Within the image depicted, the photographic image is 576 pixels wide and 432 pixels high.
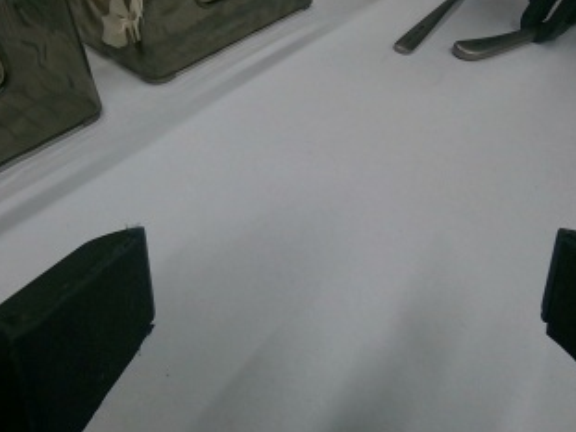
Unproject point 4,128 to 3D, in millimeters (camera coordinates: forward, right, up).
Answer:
(167, -114, 35)

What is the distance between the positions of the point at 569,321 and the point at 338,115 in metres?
0.162

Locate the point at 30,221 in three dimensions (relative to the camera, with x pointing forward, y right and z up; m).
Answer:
(0.160, -0.099, -0.002)

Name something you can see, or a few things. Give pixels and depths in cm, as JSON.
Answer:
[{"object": "bins", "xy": [2, 95], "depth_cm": 16.0}]

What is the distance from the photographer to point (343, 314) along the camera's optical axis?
0.145 m

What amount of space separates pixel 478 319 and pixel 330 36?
0.680ft

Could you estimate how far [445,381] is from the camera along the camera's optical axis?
0.434ft

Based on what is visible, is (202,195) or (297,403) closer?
(297,403)

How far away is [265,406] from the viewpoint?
124mm

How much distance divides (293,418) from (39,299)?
8.6 cm

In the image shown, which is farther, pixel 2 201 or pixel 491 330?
pixel 2 201

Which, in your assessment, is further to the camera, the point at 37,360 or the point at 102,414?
the point at 102,414

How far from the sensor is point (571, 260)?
0.245ft

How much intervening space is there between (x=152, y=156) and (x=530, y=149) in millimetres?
197

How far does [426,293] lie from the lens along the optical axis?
0.153 m

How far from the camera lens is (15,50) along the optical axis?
15.5cm

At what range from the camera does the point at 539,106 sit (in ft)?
0.783

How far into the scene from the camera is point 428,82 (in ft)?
0.804
